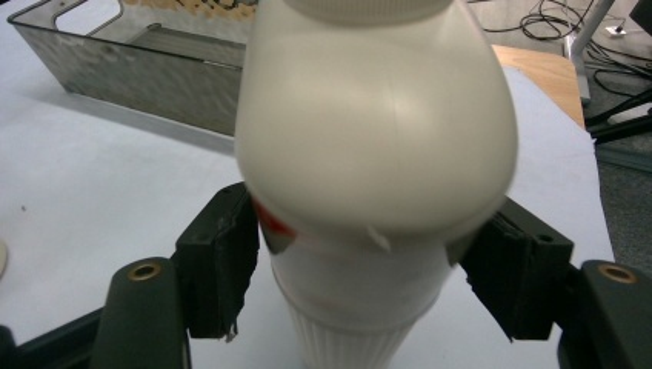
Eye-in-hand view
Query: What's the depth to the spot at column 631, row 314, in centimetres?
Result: 5.4 cm.
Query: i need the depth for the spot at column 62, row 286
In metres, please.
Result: 0.220 m.
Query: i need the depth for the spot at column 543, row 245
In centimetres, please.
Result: 6.7 cm.
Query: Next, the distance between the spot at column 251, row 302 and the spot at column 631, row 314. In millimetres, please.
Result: 192 mm.
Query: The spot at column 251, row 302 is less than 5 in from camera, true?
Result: No.
